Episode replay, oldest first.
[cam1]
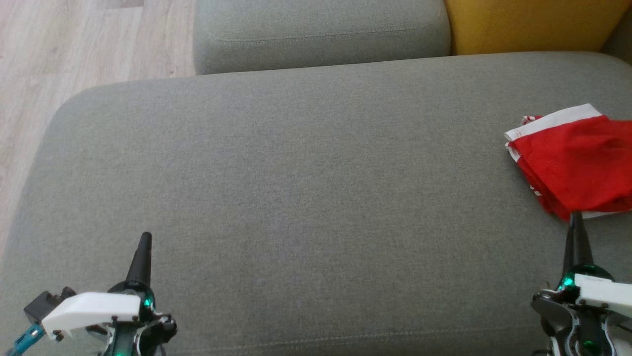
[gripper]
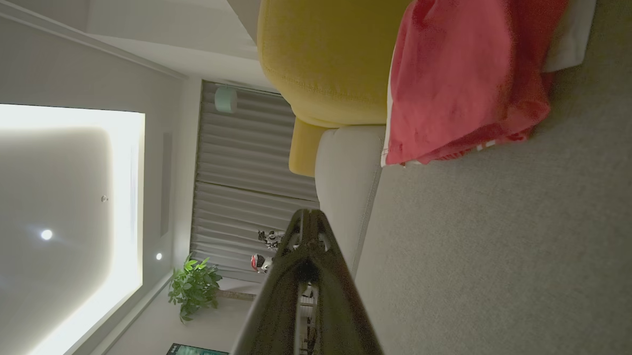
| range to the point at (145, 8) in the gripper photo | 1.78 m |
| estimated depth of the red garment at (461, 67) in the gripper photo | 0.17 m |
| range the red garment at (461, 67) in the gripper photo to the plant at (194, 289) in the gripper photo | 3.85 m |
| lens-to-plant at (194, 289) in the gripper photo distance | 3.29 m |
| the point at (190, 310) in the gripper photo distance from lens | 3.22 m |
